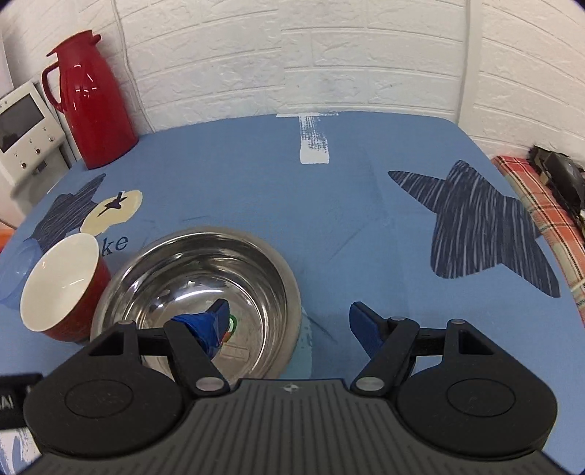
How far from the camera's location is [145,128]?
0.525 metres

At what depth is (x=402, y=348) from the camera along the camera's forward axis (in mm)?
73

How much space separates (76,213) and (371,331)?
17.67 inches

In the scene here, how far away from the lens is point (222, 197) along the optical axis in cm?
30.7

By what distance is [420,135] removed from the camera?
1.269 feet

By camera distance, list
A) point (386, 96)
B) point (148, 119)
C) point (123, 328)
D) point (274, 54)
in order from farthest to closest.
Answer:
1. point (148, 119)
2. point (386, 96)
3. point (274, 54)
4. point (123, 328)

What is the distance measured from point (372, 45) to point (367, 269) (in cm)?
40.8

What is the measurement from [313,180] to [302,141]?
0.357ft

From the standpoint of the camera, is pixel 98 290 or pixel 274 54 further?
pixel 274 54

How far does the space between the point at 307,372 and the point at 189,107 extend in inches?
21.12

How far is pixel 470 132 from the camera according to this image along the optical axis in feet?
1.506

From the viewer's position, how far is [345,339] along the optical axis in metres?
0.177

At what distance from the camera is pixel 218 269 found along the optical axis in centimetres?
20.0

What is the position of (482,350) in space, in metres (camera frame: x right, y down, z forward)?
(0.060, 0.036, 0.066)

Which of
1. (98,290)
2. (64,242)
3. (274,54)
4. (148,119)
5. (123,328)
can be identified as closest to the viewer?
(123,328)

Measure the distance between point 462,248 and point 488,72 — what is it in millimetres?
431

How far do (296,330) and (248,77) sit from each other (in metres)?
0.474

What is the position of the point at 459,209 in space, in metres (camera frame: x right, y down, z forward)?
(0.182, -0.031, 0.256)

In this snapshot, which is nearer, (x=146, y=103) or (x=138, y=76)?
(x=138, y=76)

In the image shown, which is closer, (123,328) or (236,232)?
(123,328)

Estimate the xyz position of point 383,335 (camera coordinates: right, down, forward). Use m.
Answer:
(0.034, 0.036, 0.093)

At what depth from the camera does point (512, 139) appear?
0.443 metres

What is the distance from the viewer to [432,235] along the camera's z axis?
235mm
